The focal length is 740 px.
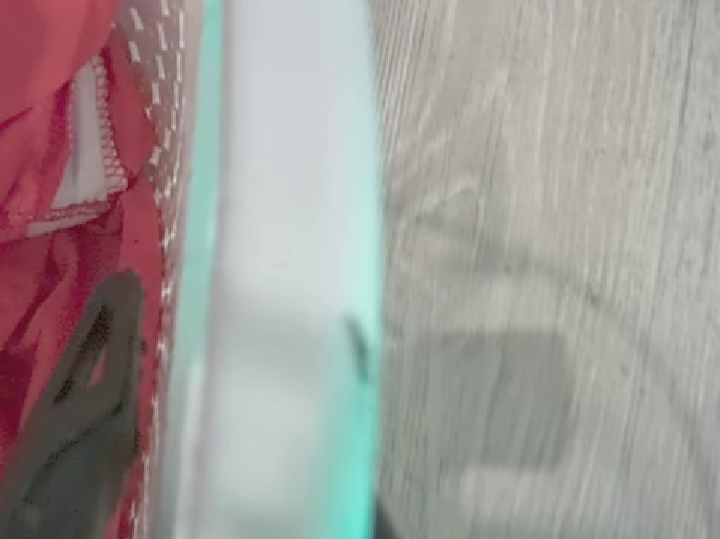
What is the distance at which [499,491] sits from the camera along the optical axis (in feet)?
0.90

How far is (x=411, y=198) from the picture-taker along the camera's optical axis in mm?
266

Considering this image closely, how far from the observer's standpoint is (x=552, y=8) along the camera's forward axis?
275mm

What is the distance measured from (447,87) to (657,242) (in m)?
0.09

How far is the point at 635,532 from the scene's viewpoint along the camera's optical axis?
0.929 feet

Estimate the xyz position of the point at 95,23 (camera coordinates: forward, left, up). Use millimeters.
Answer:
(131, 49, 47)

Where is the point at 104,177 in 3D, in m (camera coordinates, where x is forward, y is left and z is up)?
(0.157, 0.056, 0.020)

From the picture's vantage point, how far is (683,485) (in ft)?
0.94

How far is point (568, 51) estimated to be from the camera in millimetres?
277

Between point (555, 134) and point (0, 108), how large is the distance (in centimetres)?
20.1

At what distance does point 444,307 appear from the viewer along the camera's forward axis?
0.27 m

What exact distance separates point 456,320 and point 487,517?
0.212ft

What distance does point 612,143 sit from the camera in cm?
28.0

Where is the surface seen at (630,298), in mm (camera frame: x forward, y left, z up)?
(282, -88, -8)

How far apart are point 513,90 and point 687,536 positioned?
0.16 metres

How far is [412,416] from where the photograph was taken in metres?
0.27
